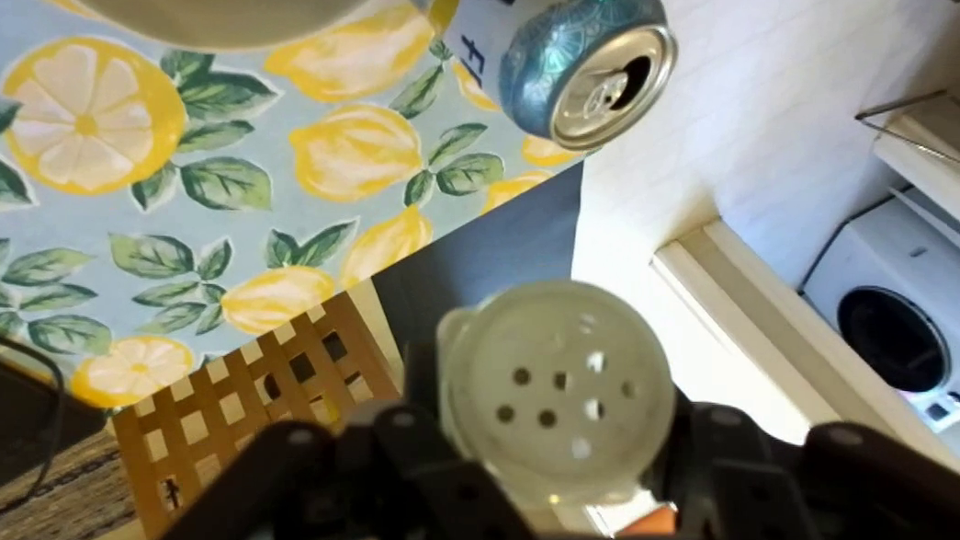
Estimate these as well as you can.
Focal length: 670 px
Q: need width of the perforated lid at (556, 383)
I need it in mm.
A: 46
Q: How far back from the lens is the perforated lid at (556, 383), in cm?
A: 13.7
